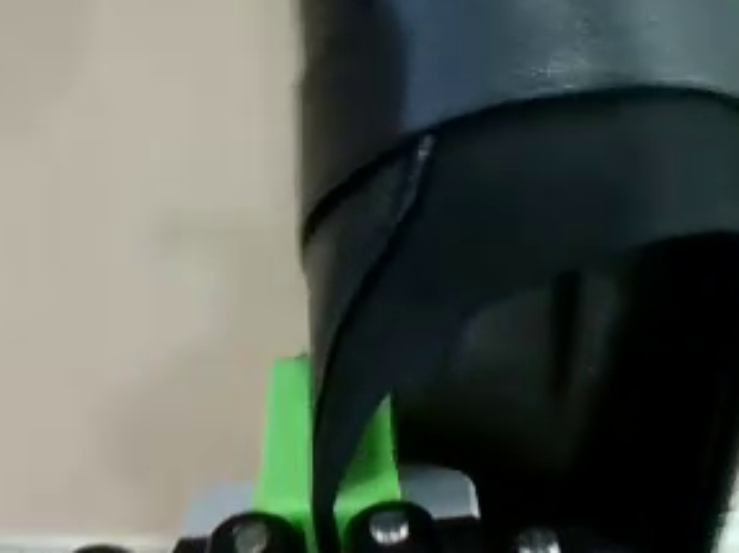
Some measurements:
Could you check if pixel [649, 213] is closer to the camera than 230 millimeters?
Yes
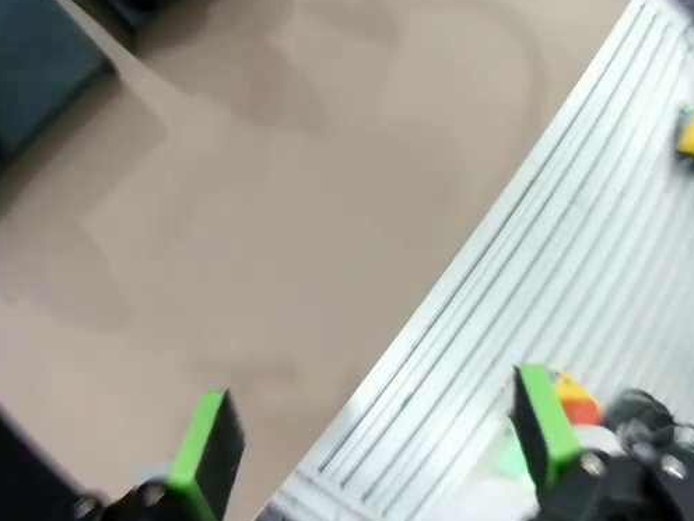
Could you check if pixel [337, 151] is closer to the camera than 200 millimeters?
No
